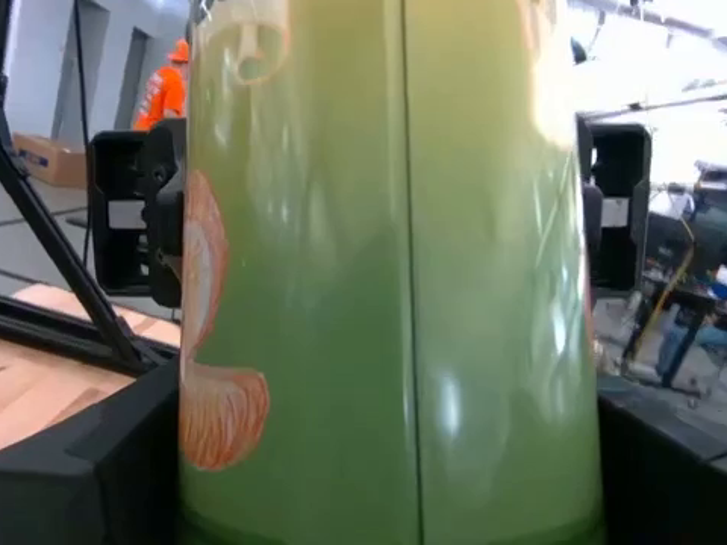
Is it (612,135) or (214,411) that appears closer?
(214,411)

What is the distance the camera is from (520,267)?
0.07m

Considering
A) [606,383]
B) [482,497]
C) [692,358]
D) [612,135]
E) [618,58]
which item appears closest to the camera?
[482,497]

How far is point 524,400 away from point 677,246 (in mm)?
4768

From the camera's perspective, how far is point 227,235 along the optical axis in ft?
0.23

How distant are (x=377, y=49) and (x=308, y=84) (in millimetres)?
11

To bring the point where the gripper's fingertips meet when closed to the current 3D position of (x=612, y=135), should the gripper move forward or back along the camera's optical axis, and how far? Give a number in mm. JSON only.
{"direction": "forward", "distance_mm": 50}

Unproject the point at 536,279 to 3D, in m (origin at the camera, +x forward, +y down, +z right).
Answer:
(0.069, 0.001, 0.024)

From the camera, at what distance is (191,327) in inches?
2.85

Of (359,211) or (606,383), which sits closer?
(359,211)

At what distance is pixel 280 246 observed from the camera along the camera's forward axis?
6.6cm

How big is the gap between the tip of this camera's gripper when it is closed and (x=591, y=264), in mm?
95

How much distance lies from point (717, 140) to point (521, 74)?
5109mm

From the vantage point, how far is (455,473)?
0.200 ft

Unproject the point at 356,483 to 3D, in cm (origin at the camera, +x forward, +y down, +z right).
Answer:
(6.0, 2.6, -0.1)

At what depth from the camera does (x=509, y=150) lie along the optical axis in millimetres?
70

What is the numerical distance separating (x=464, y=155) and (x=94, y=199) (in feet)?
0.46

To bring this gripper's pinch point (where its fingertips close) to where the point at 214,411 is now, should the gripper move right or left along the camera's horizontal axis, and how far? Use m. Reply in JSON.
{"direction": "left", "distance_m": 0.023}

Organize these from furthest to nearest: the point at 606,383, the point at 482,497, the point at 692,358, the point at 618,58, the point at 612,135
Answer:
the point at 692,358
the point at 618,58
the point at 612,135
the point at 606,383
the point at 482,497

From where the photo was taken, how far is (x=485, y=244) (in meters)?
0.07

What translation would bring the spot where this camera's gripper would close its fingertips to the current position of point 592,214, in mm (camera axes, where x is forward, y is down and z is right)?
(51, -38, 70)

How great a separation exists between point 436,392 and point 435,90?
0.134 feet

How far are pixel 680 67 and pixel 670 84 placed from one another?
5.01 inches

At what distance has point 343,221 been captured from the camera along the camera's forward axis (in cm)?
6.5

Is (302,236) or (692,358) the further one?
(692,358)

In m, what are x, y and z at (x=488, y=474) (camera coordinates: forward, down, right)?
(0.062, 0.025, 0.015)

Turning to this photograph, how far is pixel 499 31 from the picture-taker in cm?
7.3
